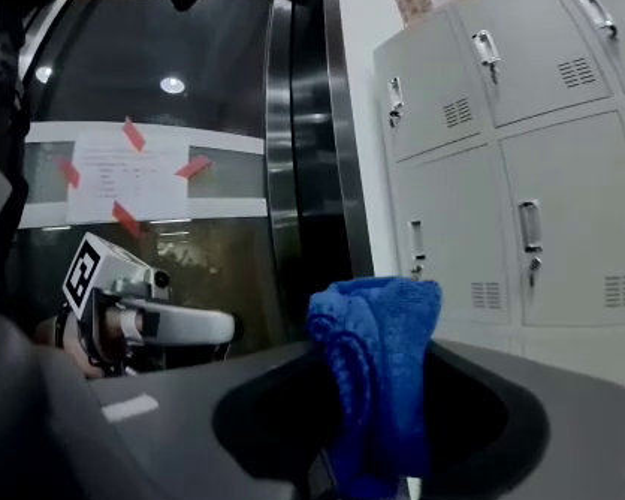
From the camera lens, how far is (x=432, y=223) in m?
0.503

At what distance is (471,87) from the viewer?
351 millimetres

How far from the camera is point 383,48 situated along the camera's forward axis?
1.806 feet

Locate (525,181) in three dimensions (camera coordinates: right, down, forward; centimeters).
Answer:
(40.3, -12.9, 29.7)

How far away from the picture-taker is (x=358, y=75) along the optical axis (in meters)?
0.606

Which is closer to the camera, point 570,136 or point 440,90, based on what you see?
point 570,136

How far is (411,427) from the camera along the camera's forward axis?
78 mm

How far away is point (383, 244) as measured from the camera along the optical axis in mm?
640

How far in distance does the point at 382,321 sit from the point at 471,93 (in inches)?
22.26

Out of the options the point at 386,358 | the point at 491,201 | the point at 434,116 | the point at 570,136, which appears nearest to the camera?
the point at 386,358

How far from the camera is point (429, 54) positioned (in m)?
0.421

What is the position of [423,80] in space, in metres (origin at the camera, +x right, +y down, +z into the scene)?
(0.274, -0.460, 0.457)

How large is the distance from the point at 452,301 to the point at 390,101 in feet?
1.980

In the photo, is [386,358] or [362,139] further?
[362,139]

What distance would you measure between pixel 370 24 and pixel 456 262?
94.1 cm

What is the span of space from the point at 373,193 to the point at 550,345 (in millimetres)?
589

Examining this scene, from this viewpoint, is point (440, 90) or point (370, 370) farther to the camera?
point (440, 90)

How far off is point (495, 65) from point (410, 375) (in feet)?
1.985

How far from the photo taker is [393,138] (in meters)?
0.575

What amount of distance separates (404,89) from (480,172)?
34.7 centimetres

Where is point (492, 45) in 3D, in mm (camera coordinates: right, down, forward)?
(371, -465, 279)

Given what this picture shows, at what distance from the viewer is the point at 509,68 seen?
26.6 cm

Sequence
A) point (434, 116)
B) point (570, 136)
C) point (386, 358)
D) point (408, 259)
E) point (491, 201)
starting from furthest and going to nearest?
1. point (408, 259)
2. point (434, 116)
3. point (491, 201)
4. point (570, 136)
5. point (386, 358)
